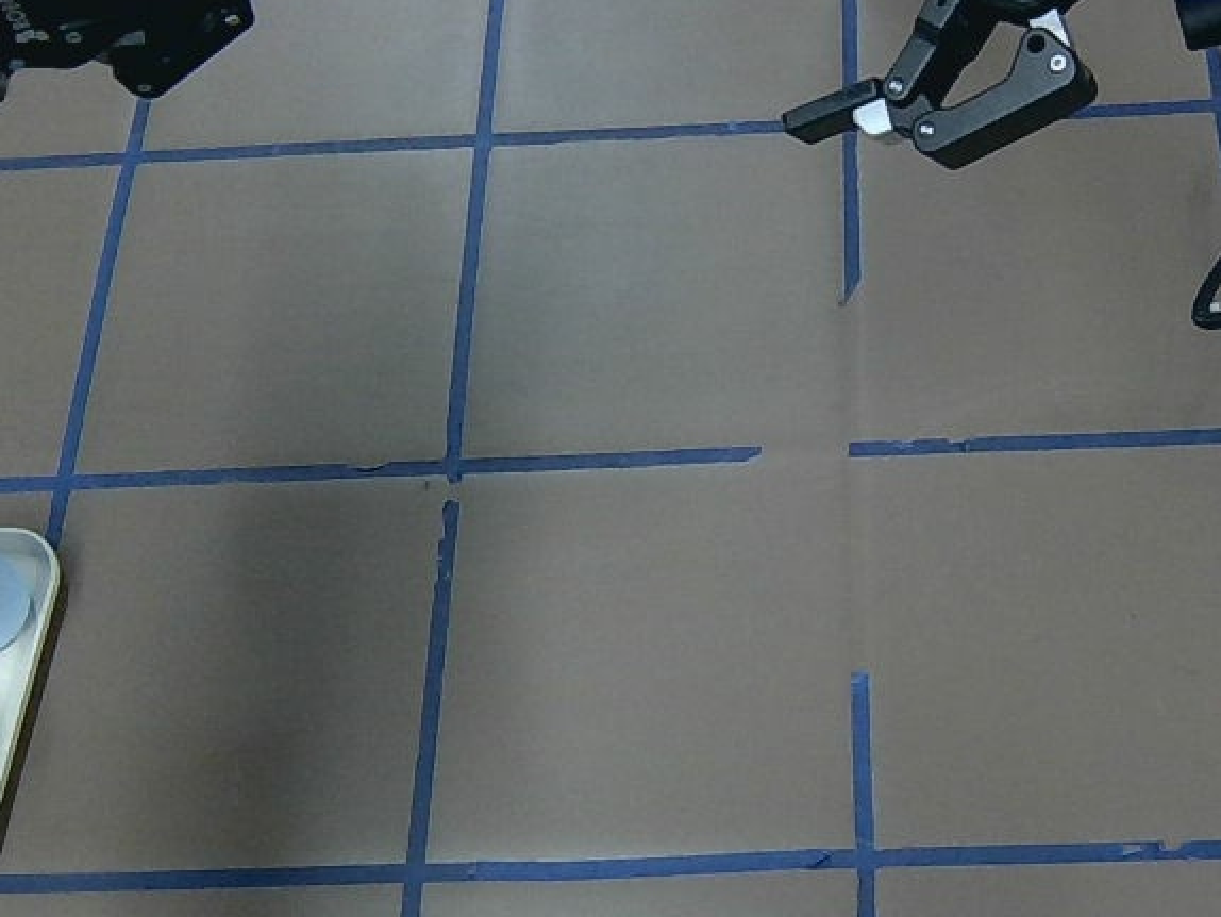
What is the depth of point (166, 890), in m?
0.798
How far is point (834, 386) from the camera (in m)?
0.905
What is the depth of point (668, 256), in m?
0.948
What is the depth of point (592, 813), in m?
0.800
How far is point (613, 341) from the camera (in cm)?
92.5
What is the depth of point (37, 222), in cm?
99.0
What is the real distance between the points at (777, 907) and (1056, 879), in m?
0.146
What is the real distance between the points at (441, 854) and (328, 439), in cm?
26.8
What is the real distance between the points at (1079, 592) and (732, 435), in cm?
22.6
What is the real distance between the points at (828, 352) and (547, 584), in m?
0.220
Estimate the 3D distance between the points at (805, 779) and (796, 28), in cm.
51.7
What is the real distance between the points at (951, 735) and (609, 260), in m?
0.374
